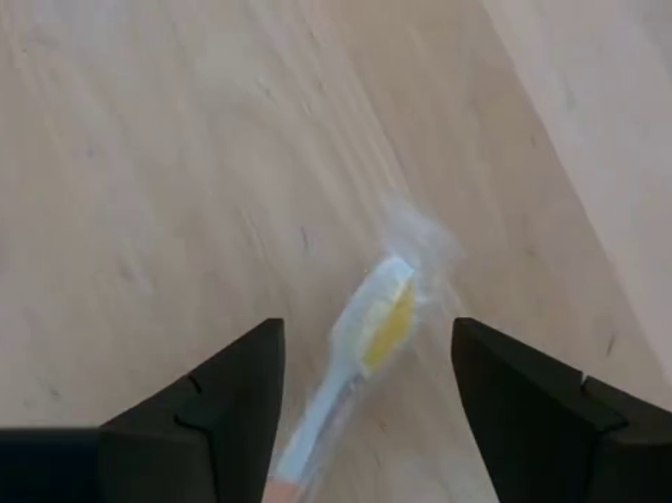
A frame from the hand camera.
How far back from the lens is the toothbrush at (370, 332), in millimetres?
Answer: 128mm
Work out how far left or right the toothbrush at (370, 332) is from the claw. I need it in millimetres.
Answer: 3mm right
